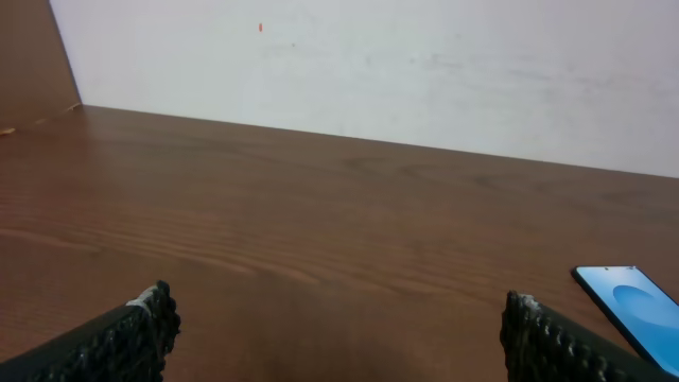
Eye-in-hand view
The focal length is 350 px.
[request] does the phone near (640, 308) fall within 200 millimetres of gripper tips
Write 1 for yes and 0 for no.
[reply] 0
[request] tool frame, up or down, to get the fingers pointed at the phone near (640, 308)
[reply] down
